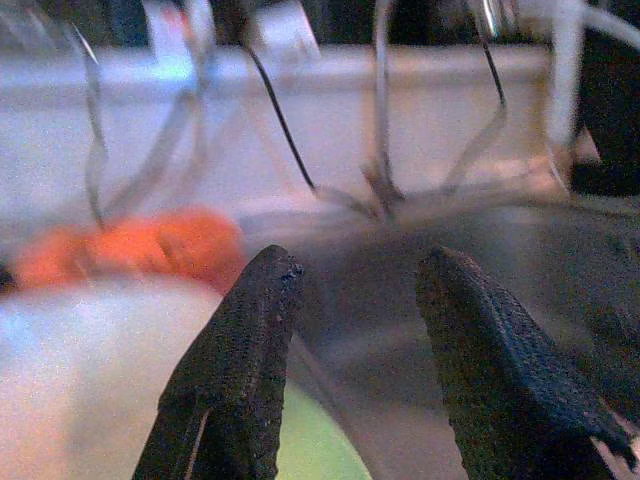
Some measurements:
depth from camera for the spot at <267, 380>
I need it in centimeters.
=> 6.6 centimeters, roughly.
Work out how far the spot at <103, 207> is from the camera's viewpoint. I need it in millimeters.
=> About 485 millimeters.
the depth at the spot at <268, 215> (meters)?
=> Roughly 0.576 meters.
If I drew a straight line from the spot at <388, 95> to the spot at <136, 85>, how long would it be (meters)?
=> Looks like 0.352 meters.
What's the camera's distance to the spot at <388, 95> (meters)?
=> 0.614 meters or so.
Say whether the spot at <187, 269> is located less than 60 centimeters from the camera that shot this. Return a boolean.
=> true
